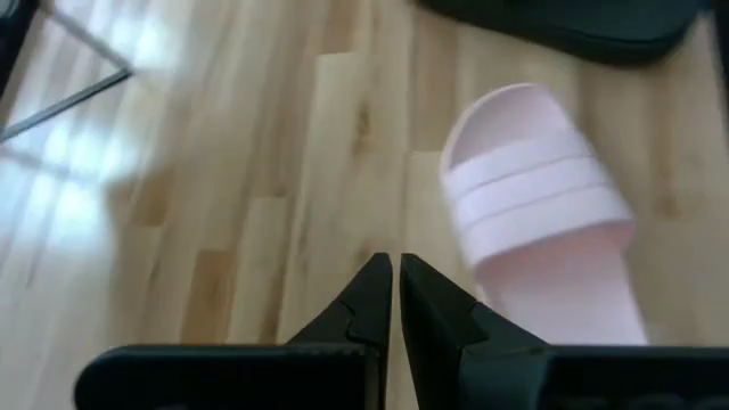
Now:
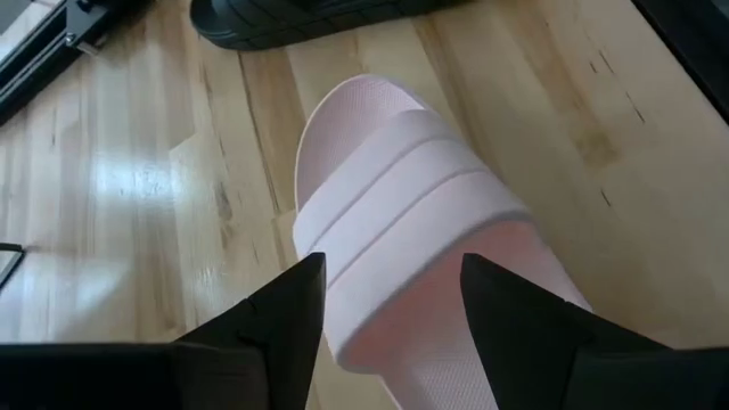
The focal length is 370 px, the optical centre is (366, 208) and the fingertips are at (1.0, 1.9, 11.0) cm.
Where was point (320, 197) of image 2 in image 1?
[486, 161]
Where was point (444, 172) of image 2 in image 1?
[593, 180]
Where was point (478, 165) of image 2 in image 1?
[614, 184]
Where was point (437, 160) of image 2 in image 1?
[591, 171]
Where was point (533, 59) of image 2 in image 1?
[649, 133]
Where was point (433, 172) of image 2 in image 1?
[588, 178]
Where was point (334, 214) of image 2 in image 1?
[494, 176]
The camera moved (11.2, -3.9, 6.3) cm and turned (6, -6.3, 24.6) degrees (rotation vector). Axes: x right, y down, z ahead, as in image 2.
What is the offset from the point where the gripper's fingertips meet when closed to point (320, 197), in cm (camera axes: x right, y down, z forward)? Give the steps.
Same point in image 1: (486, 161)
Lens distortion: small
With the camera's turn undone = (486, 161) rotated by (-6, 6.3, -24.6) degrees = (506, 142)
Parallax in x = 506 − 320 = 186 px
Pixels from centre = 506 − 366 = 140 px
Depth = (focal length × move right − pixels from centre × move ahead) ÷ parallax = (370 × 11.2 − 140 × 6.3) ÷ 186 = (4144 − 882) ÷ 186 = 3262 ÷ 186 = 17.5 cm
Right of the camera = (x − centre x) × depth ÷ focal length = (320 − 366) × 17.5 ÷ 370 = -2.2 cm
Down from the camera = (y − centre y) × depth ÷ focal length = (197 − 208) × 17.5 ÷ 370 = -0.5 cm
Offset = (right, down, depth) − fingertips = (-2.2, -0.5, 17.5) − (1.0, 1.9, 11.0) = (-3.2, -2.4, 6.5) cm
Would closing now pinch that exact spot? no
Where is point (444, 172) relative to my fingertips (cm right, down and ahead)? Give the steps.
Same point in image 1: (593, 180)
Lens distortion: small
With the camera's turn undone = (593, 180) rotated by (-6, 6.3, -24.6) degrees = (621, 111)
Parallax in x = 621 − 444 = 177 px
Pixels from centre = 621 − 366 = 255 px
Depth = (focal length × move right − pixels from centre × move ahead) ÷ parallax = (370 × 11.2 − 255 × 6.3) ÷ 177 = (4144 − 1606.5) ÷ 177 = 2537.5 ÷ 177 = 14.3 cm
Right of the camera = (x − centre x) × depth ÷ focal length = (444 − 366) × 14.3 ÷ 370 = 3.0 cm
Down from the camera = (y − centre y) × depth ÷ focal length = (172 − 208) × 14.3 ÷ 370 = -1.4 cm
Offset = (right, down, depth) − fingertips = (3.0, -1.4, 14.3) − (1.0, 1.9, 11.0) = (2.0, -3.3, 3.3) cm
Would closing now pinch that exact spot? no
